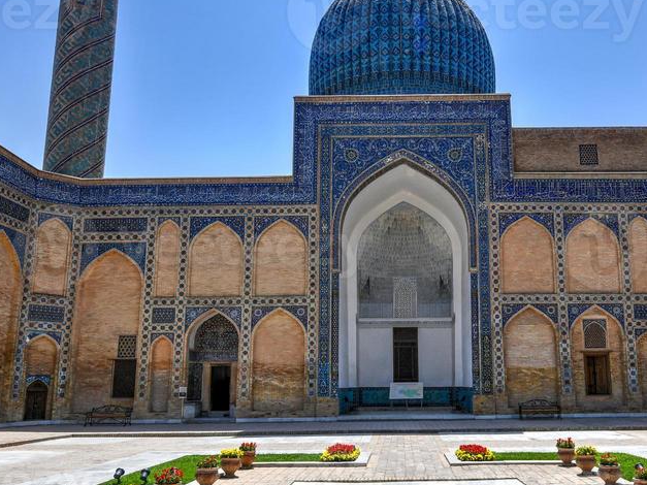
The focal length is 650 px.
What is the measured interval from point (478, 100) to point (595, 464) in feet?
49.7

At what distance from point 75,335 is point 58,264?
231 centimetres

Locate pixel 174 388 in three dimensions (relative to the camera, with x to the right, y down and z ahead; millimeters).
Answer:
(-4512, 4595, 20653)

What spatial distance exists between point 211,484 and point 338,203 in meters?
13.7

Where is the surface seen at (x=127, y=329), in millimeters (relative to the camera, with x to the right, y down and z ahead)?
(-6070, 2817, 21287)

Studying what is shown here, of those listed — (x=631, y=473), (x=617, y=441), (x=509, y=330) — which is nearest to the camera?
(x=631, y=473)

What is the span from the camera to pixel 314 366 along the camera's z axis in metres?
20.3

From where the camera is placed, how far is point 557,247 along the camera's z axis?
2030 cm

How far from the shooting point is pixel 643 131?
2321 centimetres

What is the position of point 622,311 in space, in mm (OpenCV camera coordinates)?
(9633, 2205, 19647)

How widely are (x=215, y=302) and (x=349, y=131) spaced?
711 centimetres

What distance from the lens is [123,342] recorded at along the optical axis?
21.2m

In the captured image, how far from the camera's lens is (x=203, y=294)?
21338 millimetres

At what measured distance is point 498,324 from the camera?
19850 mm

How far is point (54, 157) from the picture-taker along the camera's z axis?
983 inches

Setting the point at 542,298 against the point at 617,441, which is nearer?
the point at 617,441

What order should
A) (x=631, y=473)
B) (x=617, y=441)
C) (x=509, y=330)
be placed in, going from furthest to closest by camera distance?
(x=509, y=330) → (x=617, y=441) → (x=631, y=473)

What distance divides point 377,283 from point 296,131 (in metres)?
7.95

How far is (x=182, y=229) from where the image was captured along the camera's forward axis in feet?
71.9

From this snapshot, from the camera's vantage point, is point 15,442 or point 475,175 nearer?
point 15,442

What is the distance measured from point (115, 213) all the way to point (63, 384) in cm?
562

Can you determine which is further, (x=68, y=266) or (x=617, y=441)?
(x=68, y=266)

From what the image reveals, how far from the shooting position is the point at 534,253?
66.8 feet
